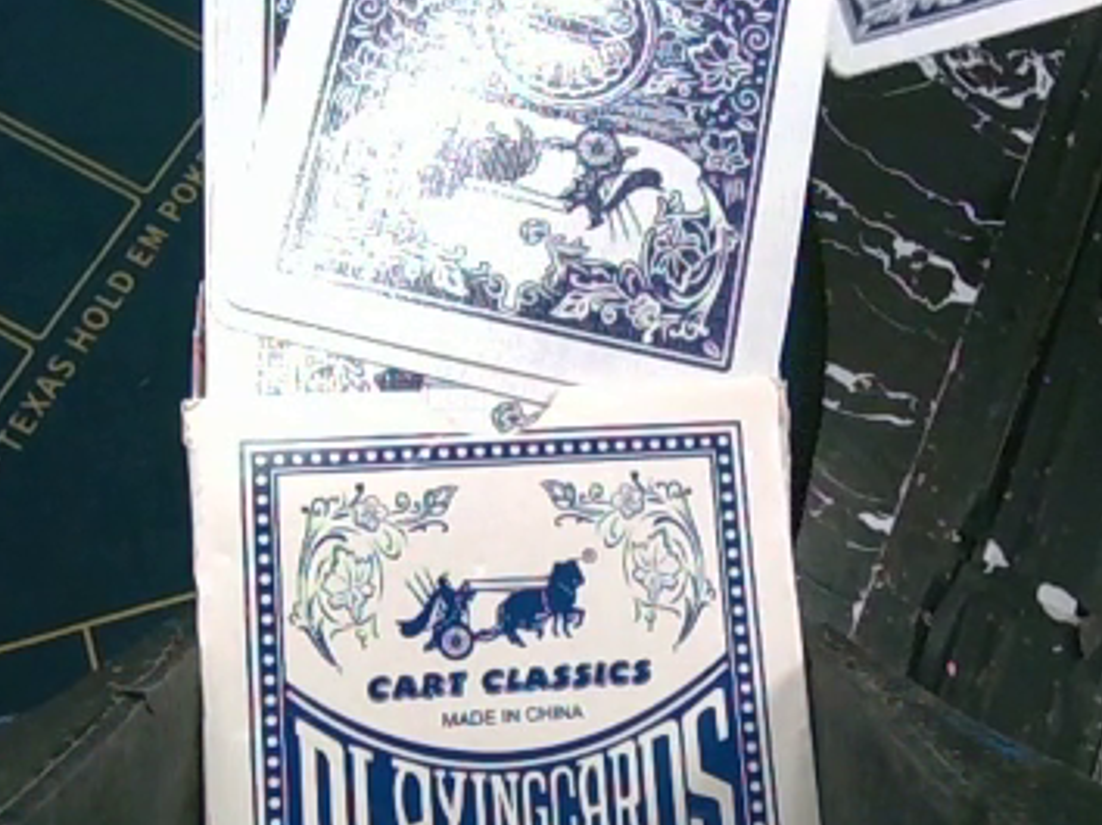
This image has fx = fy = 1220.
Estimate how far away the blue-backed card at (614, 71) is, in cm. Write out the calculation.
True size ~ 6.2 cm
Opposite edges: (297, 12), (814, 109)
Size in the image = sqrt((814 - 297)**2 + (109 - 12)**2) = 526 px
Depth = focal length * true size / size in the image = 1220 * 6.2 / 526 = 14.4 cm
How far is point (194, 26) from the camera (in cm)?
43.2
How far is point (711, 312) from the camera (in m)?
0.139
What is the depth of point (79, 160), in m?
0.408
